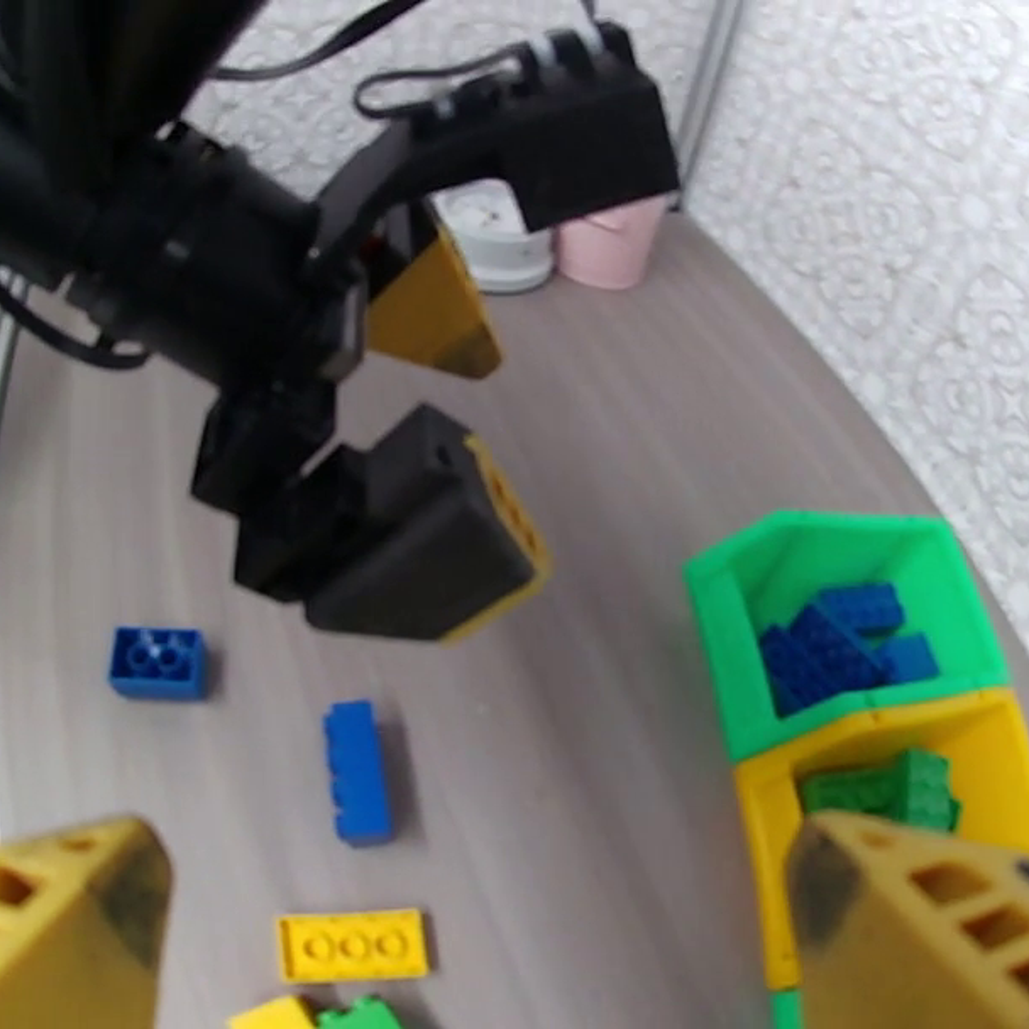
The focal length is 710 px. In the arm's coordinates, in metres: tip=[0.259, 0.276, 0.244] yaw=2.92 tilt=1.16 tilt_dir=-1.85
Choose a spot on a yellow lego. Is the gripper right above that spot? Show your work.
Yellow lego: pixel (376, 945)
Where the gripper would land: (418, 956)
Gap right in the image ~ -0.020 m
Gap up in the image ~ 0.005 m
Image right, in the arm's axes = (cos(yaw), sin(yaw)) = (cos(2.92), sin(2.92)) = (-0.976, 0.220)
Image up, in the arm's axes = (-sin(yaw), cos(yaw)) = (-0.220, -0.976)
Move = gap right * image right + gap up * image up = -0.020 * (-0.976, 0.220) + 0.005 * (-0.220, -0.976) = (0.018, -0.009) m
Target = tip + move = (0.259, 0.276) + (0.018, -0.009) = (0.277, 0.267) m
Distance to move = sqrt(0.018**2 + (-0.009)**2) = 0.02012 m
Lined up (within 0.02 m)? 0.02012 >= 0.02, so no
